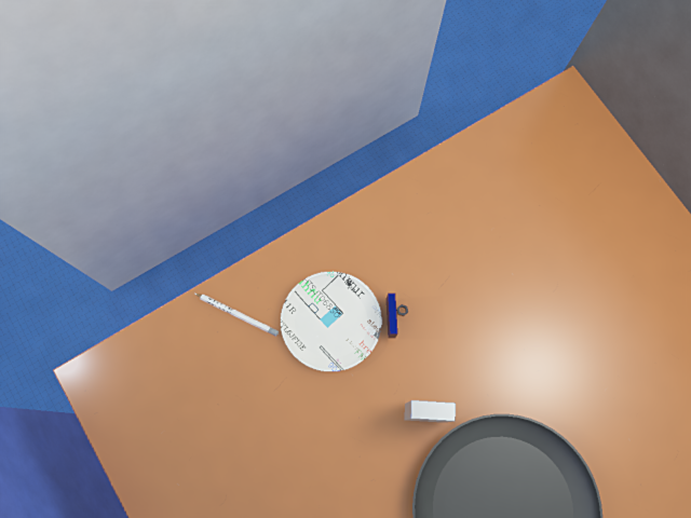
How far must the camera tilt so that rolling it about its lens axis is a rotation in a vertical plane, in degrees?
roughly 75°
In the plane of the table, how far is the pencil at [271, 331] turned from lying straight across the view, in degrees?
roughly 26°
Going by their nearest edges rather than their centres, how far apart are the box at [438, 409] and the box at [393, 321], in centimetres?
roughly 9.9 centimetres
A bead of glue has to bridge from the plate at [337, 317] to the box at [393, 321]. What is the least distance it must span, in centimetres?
roughly 0.9 centimetres
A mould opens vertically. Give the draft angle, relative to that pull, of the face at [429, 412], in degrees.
roughly 89°
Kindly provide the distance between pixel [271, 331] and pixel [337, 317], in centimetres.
roughly 10.3 centimetres
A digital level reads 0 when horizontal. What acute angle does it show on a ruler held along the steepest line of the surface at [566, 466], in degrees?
roughly 28°
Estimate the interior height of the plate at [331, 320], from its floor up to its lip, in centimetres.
roughly 0.9 centimetres
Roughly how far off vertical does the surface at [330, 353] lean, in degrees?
roughly 88°
